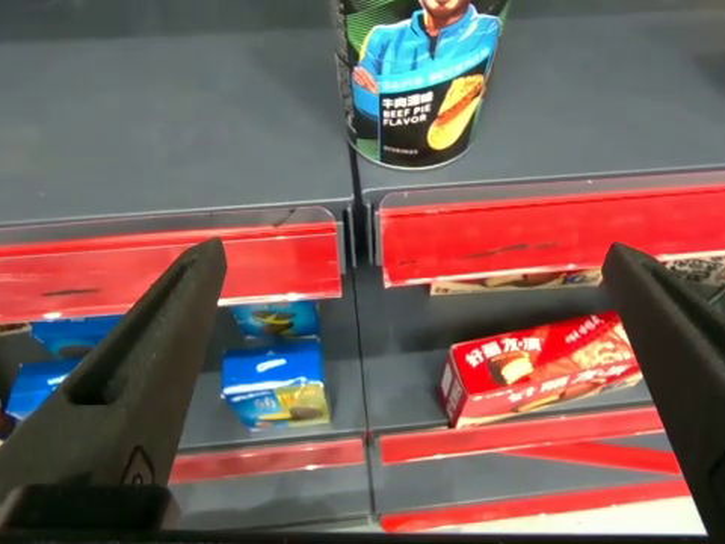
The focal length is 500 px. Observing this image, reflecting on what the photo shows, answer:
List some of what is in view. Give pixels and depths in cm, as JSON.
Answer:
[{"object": "green can", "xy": [423, 76], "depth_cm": 18.7}]

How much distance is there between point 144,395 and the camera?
0.266ft

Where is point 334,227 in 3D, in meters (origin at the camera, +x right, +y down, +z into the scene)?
(-0.012, -0.020, 0.225)

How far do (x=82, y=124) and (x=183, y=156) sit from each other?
0.198 feet

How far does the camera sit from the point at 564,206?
22.7 cm

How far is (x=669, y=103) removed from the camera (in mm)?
241

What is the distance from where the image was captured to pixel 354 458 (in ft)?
1.796

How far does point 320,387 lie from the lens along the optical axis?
45.9cm

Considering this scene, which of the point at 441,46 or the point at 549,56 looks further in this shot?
the point at 549,56

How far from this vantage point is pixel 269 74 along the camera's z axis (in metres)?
0.267

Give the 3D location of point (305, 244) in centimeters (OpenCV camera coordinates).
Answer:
(-2.6, -1.3, 22.8)

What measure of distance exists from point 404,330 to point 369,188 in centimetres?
37.2

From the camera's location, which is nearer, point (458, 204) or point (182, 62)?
point (458, 204)

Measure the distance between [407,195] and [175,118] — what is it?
12.5 centimetres

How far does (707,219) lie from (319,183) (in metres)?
0.189

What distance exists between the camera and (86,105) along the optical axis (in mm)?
260

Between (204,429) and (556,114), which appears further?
(204,429)

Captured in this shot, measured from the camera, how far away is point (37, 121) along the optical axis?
0.254 m
